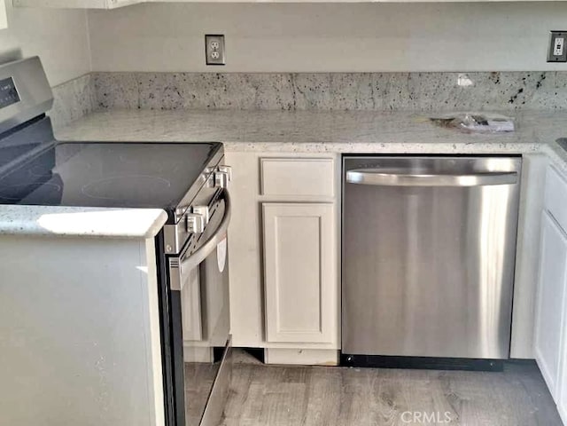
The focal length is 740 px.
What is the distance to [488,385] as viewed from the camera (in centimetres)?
253

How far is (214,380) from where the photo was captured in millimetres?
2152

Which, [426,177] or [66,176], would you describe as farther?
[426,177]

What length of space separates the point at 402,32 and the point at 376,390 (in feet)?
4.30

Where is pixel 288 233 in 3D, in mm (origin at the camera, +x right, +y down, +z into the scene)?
(16, 69, 2461)

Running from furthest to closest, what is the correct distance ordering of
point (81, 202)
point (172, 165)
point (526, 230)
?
point (526, 230)
point (172, 165)
point (81, 202)

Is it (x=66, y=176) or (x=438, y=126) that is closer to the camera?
(x=66, y=176)

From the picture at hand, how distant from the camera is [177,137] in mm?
2451

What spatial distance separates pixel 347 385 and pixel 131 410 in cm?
104

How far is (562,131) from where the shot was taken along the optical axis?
8.09ft

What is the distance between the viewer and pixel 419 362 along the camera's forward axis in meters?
2.63

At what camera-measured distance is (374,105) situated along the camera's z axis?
9.30ft

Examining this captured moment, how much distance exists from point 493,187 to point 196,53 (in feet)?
4.10

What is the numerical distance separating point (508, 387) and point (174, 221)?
1.45 meters

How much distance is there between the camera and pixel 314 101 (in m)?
2.86

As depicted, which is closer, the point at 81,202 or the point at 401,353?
the point at 81,202

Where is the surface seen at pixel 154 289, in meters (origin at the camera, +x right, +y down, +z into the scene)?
(-0.28, 0.17, 1.63)

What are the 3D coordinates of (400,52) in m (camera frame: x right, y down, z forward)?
(0.44, -0.60, 2.80)

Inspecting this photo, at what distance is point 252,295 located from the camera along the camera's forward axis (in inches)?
100

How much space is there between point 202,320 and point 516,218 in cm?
108

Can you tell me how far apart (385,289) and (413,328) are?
171 millimetres

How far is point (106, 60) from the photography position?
9.57ft

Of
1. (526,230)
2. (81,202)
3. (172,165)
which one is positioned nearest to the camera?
(81,202)
